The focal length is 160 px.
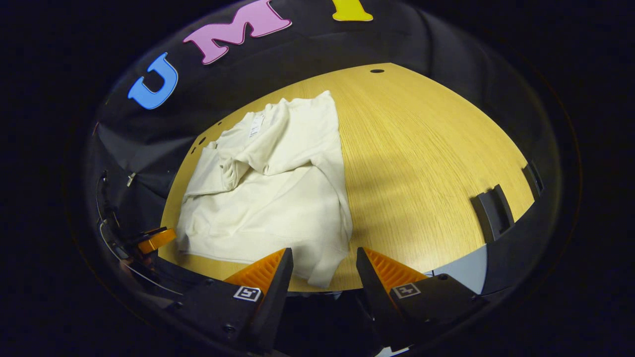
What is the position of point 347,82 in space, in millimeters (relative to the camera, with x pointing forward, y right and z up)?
(429, 98, 381)

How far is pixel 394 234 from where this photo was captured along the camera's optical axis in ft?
0.529

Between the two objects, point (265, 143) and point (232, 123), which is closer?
point (265, 143)

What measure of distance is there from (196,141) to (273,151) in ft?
2.297

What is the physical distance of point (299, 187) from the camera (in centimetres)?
23.0

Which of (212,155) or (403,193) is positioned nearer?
(403,193)

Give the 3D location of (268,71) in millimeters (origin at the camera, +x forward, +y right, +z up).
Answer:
(476, -206, 518)

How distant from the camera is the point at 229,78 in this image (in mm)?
443

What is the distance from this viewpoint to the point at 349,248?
16.9 cm

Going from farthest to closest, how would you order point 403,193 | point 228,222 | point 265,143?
point 265,143
point 228,222
point 403,193

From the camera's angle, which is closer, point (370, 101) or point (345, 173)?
point (345, 173)

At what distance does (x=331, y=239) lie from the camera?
0.563 ft

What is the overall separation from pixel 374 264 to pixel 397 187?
0.406ft

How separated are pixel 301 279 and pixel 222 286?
0.126m

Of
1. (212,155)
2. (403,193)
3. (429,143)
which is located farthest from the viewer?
(212,155)

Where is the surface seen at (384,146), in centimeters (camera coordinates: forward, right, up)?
(23.4, 10.7, 6.6)

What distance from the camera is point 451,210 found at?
0.144 m

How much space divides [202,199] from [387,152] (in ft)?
1.360

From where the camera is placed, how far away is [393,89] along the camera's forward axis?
12.95 inches

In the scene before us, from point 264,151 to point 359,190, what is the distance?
191mm

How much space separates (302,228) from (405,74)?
627mm

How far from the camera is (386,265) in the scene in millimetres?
101

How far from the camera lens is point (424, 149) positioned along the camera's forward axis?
0.670 feet
